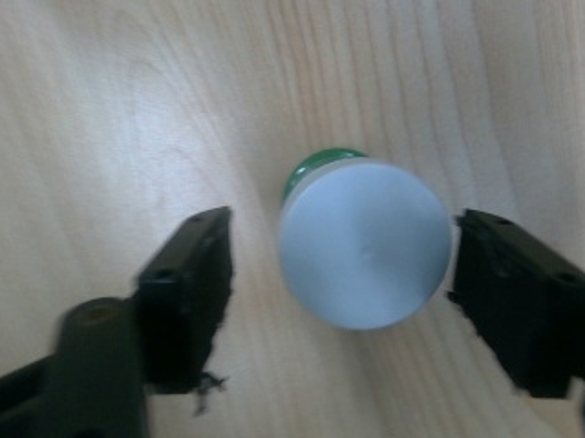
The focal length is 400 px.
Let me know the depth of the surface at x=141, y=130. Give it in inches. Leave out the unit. 5.4
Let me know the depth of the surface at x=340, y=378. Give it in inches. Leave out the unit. 6.4
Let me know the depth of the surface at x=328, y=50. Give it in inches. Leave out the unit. 5.2
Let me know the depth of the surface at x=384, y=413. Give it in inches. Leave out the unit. 6.6
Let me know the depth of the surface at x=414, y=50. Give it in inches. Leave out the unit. 5.2
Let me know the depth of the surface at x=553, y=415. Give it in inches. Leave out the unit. 6.7
